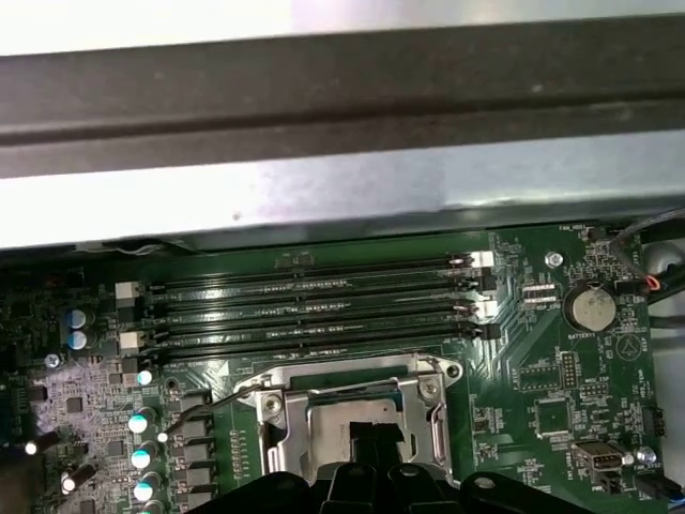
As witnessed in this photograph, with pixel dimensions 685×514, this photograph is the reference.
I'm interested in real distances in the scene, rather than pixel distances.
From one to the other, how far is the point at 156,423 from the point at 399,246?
13.4 cm

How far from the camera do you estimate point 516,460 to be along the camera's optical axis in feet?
0.633

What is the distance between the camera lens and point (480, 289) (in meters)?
0.178

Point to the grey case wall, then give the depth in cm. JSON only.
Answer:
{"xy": [343, 182], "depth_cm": 4.3}

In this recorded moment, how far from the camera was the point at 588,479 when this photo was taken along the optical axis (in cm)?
19.4

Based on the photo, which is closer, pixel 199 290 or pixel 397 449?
pixel 397 449

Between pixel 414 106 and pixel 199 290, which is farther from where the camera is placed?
pixel 199 290

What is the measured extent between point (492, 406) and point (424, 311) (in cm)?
5.5

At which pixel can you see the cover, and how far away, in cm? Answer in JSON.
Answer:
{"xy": [353, 389], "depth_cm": 18.8}

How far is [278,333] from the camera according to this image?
18.9cm

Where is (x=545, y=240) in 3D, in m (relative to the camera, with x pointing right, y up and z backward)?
(0.094, 0.010, -0.196)

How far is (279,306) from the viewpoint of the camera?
0.189m

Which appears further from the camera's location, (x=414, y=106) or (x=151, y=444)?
(x=151, y=444)

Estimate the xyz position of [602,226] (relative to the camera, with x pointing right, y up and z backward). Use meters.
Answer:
(0.121, 0.017, -0.196)

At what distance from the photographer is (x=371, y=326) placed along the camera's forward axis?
0.190 metres

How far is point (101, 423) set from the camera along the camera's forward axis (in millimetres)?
185

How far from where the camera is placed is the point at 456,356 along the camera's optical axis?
0.633ft

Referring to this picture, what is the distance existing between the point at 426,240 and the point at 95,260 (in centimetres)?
14.8
